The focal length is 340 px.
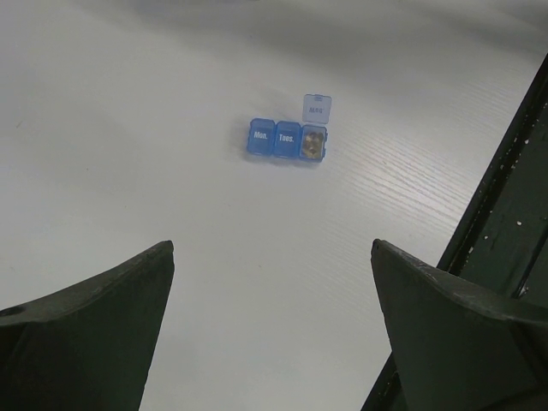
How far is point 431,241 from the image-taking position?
14.18 inches

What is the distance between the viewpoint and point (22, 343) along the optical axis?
0.063 metres

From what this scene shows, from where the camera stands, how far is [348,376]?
35.0 centimetres

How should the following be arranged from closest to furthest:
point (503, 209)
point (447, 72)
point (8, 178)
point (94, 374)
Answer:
point (94, 374)
point (503, 209)
point (447, 72)
point (8, 178)

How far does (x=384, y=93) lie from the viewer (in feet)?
1.263

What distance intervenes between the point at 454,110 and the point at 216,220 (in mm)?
298

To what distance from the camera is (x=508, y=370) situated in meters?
0.061

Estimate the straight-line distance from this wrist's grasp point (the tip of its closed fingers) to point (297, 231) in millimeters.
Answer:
226

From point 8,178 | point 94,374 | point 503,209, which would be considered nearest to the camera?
point 94,374

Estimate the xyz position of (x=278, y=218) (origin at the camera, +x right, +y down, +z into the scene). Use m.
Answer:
(0.002, 0.012, 0.377)

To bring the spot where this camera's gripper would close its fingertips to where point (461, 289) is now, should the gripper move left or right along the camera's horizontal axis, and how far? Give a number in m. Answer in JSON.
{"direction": "right", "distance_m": 0.051}

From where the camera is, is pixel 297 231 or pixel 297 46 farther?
pixel 297 46

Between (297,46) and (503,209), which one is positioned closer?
(503,209)

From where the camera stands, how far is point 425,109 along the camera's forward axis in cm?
37.9

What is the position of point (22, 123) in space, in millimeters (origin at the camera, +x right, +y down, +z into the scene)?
(-323, -107, 421)

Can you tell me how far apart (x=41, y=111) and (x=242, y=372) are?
1.321 feet

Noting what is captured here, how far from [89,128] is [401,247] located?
0.397 meters

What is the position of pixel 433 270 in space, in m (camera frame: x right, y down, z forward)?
(0.048, 0.019, 0.101)

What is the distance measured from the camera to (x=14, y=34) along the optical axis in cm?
43.9

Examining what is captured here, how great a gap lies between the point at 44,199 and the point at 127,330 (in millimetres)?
385

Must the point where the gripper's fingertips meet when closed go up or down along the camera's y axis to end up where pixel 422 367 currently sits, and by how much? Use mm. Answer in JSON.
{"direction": "down", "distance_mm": 29}

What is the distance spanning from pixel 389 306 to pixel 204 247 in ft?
0.931

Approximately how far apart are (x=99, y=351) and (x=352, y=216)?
312 millimetres

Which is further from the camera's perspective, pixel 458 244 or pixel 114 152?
pixel 114 152

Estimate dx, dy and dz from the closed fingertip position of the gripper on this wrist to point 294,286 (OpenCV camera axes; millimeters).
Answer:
(21, 68, 217)

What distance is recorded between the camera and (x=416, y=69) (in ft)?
1.265

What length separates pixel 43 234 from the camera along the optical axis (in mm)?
399
